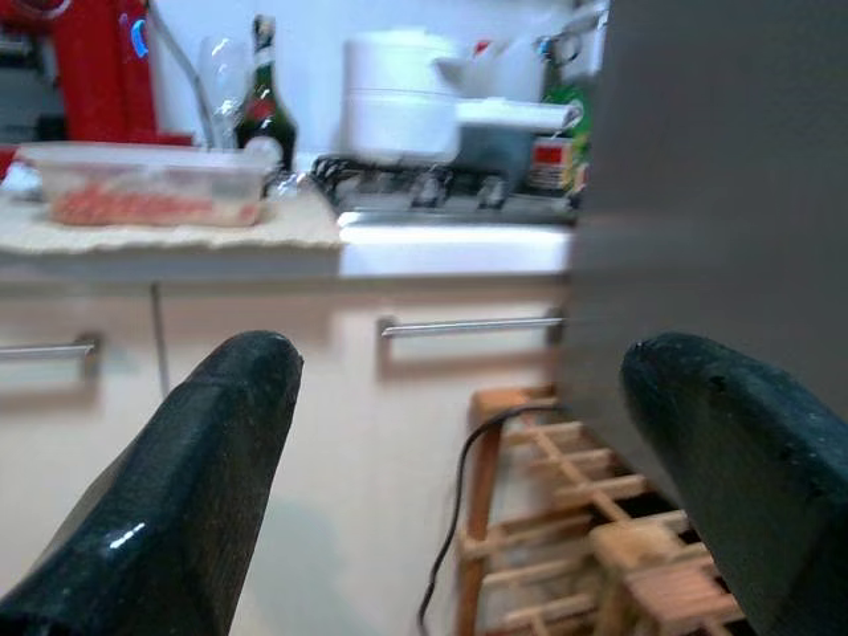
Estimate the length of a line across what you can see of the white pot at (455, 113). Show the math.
Real size ≈ 15.0 cm
Opposite edges: (455, 47), (455, 154)
Size in pixels = 154 - 47 = 107 px
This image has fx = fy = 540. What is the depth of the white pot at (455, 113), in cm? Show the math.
Depth = focal length × real size / size in pixels = 540 × 15.0 / 107 = 75.7 cm
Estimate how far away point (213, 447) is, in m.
0.06
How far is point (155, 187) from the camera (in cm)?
42.5
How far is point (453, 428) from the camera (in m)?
0.58
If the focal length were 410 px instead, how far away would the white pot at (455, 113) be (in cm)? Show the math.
Depth = focal length × real size / size in pixels = 410 × 15.0 / 107 = 57.5 cm
